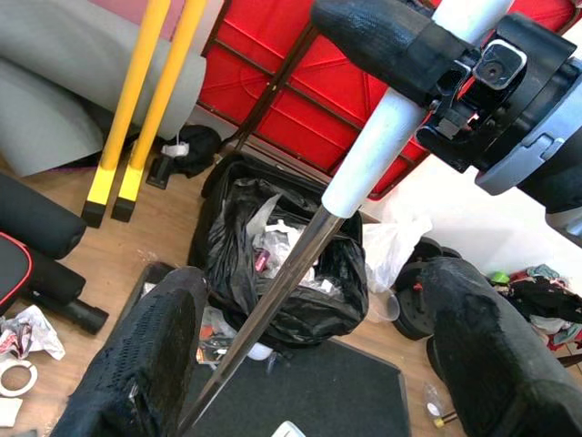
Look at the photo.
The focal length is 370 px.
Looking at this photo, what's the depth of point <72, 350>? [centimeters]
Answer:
80.7
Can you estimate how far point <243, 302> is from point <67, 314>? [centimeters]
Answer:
38.4
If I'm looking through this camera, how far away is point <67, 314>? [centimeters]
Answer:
80.4
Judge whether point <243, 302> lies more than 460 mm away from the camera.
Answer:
Yes.
